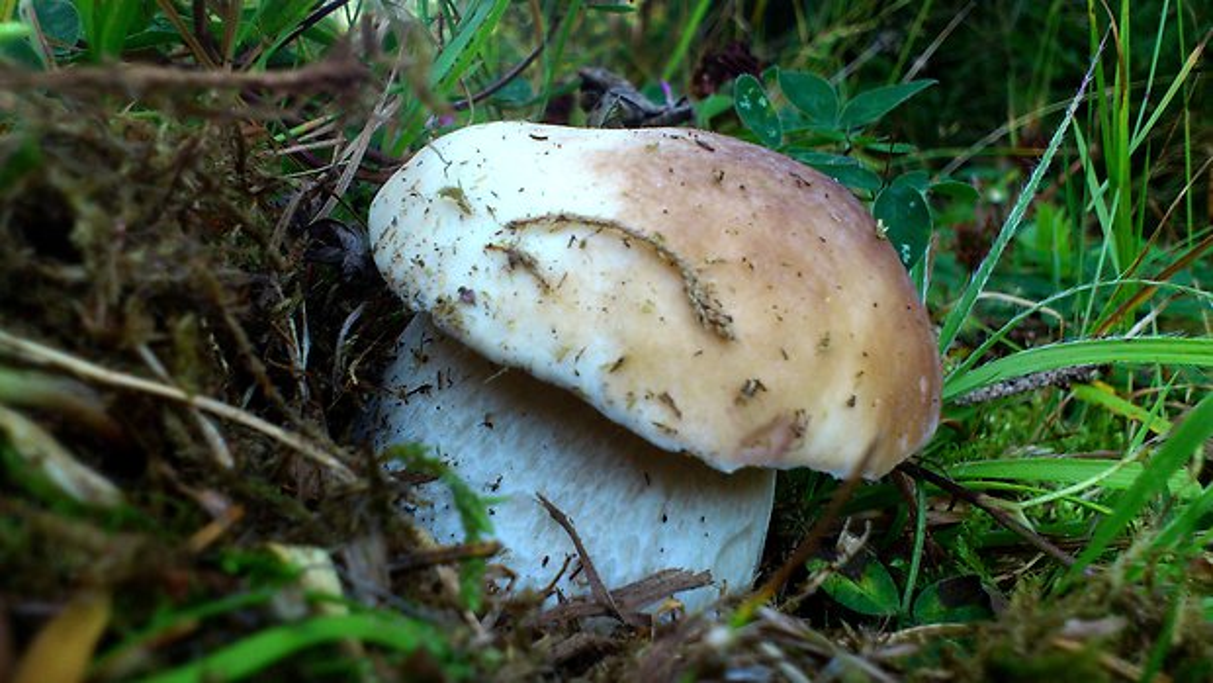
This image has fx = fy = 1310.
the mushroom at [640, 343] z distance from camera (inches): 7.6
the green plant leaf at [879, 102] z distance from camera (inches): 10.7
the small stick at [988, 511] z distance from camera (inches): 9.5
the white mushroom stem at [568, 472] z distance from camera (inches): 8.5
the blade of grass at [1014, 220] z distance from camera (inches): 10.1
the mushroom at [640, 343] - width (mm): 87
